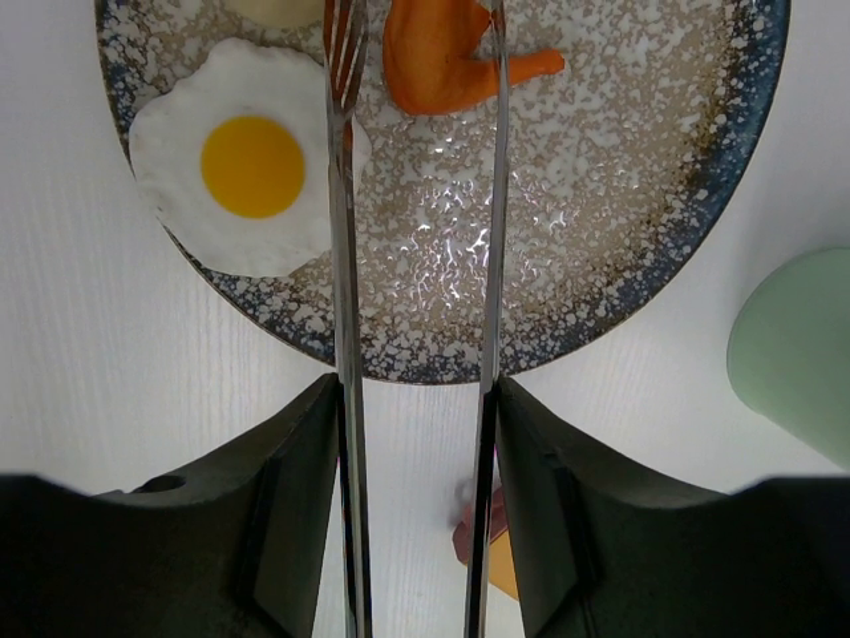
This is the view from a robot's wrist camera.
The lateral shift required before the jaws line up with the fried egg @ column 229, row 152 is 7.6 cm to the left.
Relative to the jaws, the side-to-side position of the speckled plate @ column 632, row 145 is 9.5 cm to the right.
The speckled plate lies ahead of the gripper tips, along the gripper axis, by 13.2 cm.
